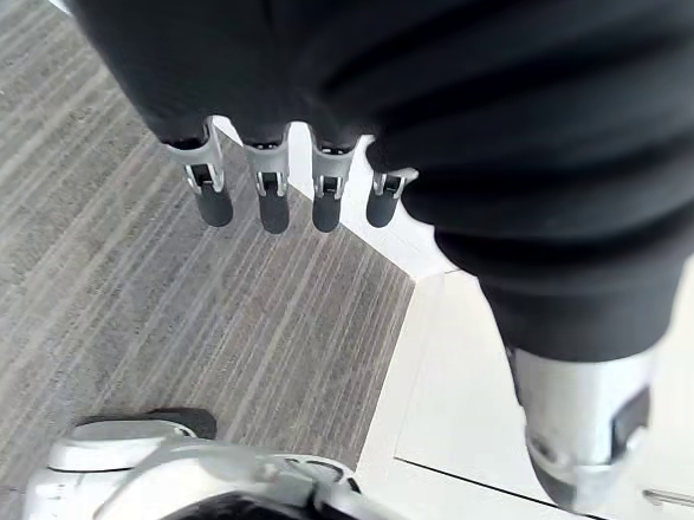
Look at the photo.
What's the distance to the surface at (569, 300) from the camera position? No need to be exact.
6 cm

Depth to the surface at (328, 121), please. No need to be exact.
7 cm

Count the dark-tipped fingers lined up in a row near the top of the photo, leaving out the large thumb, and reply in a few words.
Four fingers

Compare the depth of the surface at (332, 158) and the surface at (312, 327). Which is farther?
the surface at (312, 327)

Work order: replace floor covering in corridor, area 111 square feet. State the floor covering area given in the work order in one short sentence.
The work order gives an area of 111 square feet.

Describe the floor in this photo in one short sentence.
The floor is grey with a streaky, striped pattern.

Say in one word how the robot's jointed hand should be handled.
Carefully

